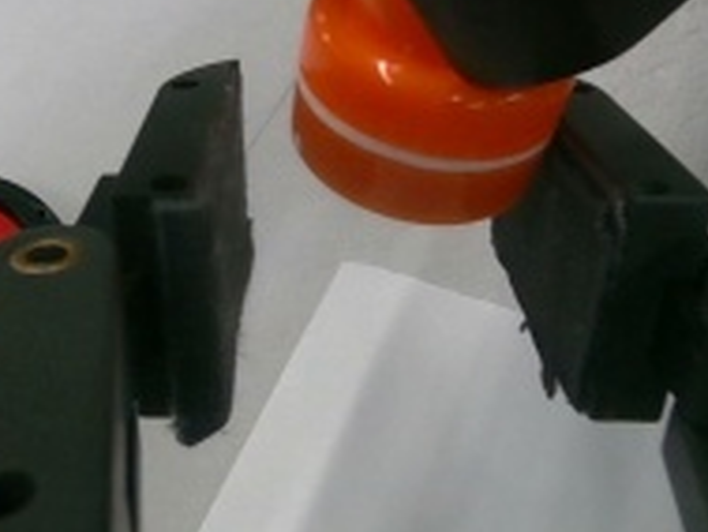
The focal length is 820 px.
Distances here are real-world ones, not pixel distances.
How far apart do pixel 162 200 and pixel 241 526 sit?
8.8 centimetres

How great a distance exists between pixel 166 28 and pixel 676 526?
6.20 inches

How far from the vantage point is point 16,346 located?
0.060m

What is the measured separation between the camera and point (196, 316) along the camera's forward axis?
80 mm

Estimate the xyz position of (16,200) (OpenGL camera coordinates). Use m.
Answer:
(-0.070, 0.014, -0.165)

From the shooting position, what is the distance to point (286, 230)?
17.4cm

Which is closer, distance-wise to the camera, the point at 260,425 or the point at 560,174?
the point at 560,174

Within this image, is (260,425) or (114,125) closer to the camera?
(260,425)

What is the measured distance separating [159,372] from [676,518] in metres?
0.102

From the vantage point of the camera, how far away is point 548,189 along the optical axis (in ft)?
0.301

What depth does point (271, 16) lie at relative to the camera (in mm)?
201

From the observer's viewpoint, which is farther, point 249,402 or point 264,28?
point 264,28

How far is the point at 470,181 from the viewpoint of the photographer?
87 mm

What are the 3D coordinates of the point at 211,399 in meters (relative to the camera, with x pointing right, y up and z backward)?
(-0.015, -0.013, -0.083)

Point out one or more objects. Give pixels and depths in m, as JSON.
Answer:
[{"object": "white paper sheet", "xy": [406, 507], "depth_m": 0.147}]

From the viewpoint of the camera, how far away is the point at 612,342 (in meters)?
0.086

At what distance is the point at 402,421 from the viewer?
0.154m
